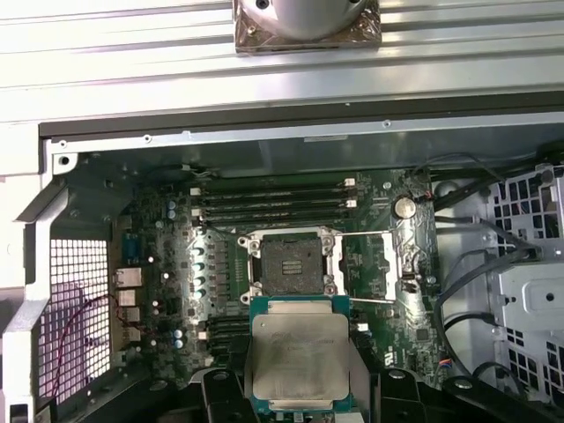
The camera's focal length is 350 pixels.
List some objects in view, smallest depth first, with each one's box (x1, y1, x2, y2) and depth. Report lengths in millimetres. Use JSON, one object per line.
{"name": "round silver metal device", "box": [455, 379, 472, 390], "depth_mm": 106}
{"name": "round silver metal device", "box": [389, 369, 405, 380], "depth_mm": 115}
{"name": "black cable", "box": [434, 216, 537, 249], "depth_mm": 309}
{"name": "black cable", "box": [429, 157, 538, 182], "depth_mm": 309}
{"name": "black cable", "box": [472, 361, 527, 400], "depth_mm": 320}
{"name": "round silver metal device", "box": [394, 197, 417, 219], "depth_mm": 339}
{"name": "black cable", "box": [444, 312, 495, 331], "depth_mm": 340}
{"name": "green computer motherboard", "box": [121, 170, 443, 387], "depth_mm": 341}
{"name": "black cable", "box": [434, 165, 535, 212], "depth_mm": 353}

